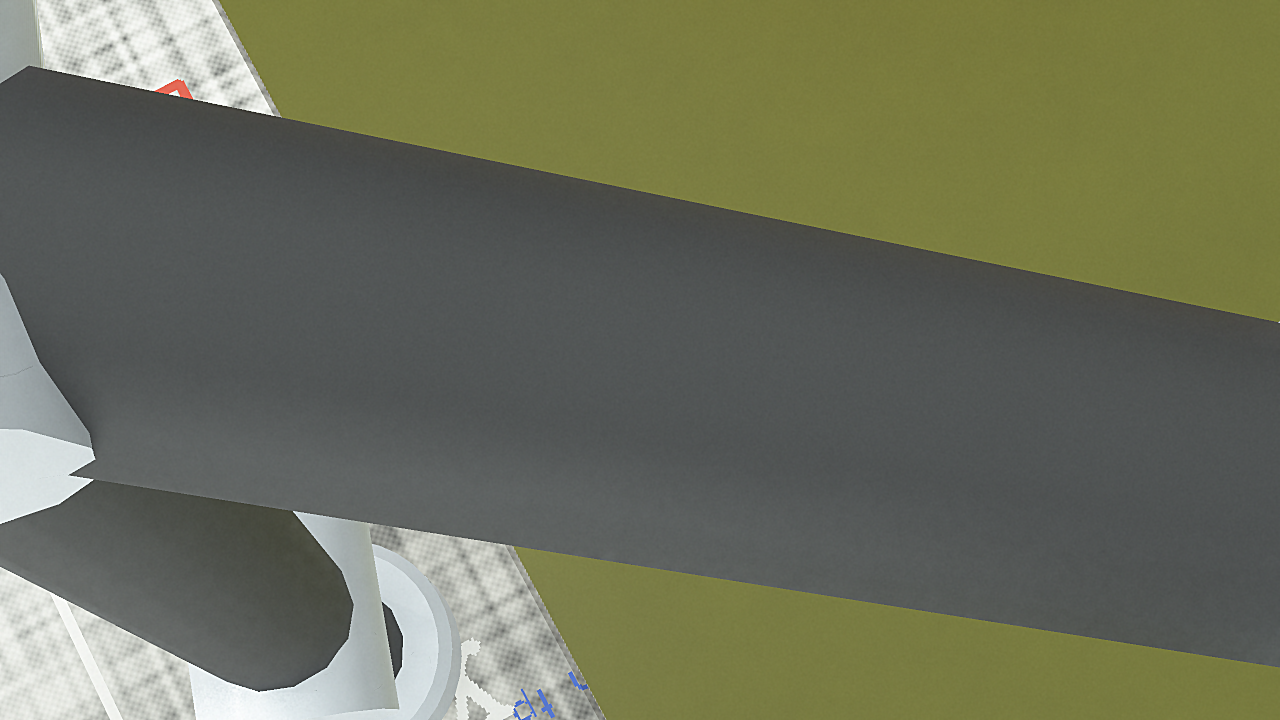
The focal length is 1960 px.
**What's the range from the camera to the spot at (832, 102)? (Unit: centimeters)**
~160.5 cm

**What distance is the spot at (449, 610) from the camera at? (Unit: centimeters)**
~66.9 cm

**depth of the spot at (1238, 566)
(Unit: centimeters)**
~22.9 cm

**Of the spot at (427, 708) and the spot at (369, 666), is the latter farther from the camera? Return a boolean.**
false

**Quick one: depth of the spot at (522, 327)? (Unit: centimeters)**
~20.7 cm

